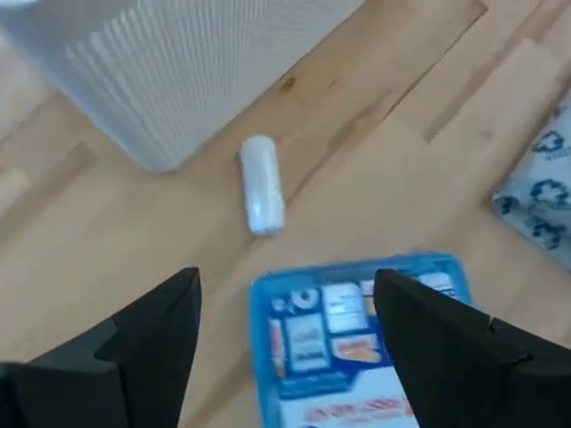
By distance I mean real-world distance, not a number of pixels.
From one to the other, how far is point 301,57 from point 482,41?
7.56 inches

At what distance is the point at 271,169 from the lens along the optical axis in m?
0.324

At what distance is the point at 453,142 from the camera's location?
37.6cm

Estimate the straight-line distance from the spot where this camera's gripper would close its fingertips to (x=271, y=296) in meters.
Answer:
0.177

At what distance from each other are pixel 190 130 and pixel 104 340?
0.238 meters

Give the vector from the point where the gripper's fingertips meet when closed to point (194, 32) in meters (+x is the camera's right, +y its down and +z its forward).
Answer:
(-0.045, -0.107, 0.072)

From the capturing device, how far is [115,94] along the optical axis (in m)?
0.171

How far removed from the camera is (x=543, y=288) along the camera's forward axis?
357 millimetres

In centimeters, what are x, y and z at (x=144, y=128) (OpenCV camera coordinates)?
(-8.3, -5.0, 22.1)

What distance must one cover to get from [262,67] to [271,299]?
0.575ft

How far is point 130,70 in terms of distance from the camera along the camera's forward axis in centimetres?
16.4

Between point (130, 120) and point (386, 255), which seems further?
point (386, 255)

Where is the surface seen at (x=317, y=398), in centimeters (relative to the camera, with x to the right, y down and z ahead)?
(2.2, 13.0, 27.0)

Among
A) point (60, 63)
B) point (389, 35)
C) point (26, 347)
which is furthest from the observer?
point (389, 35)

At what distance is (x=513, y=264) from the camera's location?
0.358 m

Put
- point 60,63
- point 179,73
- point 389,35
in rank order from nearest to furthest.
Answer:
point 60,63 < point 179,73 < point 389,35

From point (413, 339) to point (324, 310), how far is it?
0.200m

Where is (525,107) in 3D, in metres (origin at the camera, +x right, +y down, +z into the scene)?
(0.235, -0.105, 0.397)

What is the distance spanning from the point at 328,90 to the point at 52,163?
254 mm

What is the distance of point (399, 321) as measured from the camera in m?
0.092

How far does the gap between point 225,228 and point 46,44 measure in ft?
0.694

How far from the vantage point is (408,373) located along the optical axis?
90 mm

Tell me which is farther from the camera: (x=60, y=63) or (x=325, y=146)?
(x=325, y=146)

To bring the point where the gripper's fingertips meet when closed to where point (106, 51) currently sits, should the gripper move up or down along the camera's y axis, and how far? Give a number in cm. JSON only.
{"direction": "up", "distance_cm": 8.2}

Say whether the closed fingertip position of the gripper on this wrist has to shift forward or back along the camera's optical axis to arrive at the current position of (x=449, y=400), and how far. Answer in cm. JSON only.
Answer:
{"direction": "back", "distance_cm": 3.5}

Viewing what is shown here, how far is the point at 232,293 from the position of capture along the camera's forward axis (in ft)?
1.019

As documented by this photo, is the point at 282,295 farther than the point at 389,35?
No
